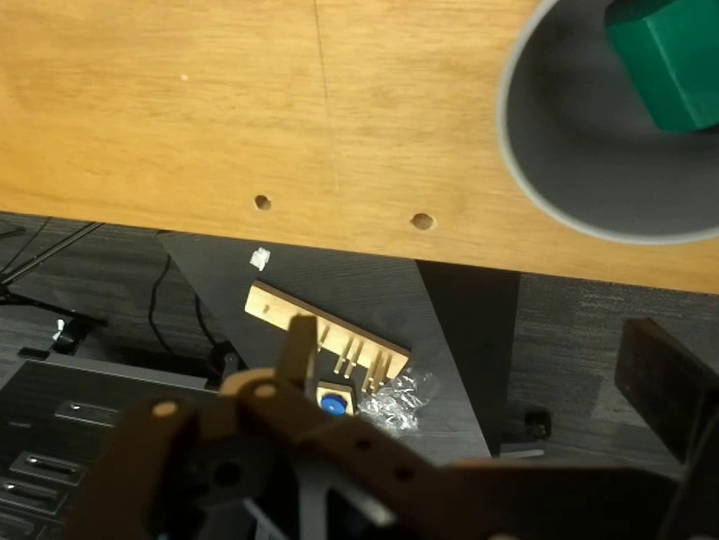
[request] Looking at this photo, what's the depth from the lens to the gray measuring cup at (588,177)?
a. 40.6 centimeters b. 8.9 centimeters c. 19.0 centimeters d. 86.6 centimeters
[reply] c
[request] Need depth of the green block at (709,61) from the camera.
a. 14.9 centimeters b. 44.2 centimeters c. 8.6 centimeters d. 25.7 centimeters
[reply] a
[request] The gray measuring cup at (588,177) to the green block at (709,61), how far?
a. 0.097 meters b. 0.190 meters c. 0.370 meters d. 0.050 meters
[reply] d
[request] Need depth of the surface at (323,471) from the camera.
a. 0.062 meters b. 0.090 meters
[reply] b
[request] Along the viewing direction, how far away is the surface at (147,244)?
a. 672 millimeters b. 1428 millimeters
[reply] b
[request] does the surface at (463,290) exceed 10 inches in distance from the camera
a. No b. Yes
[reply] b
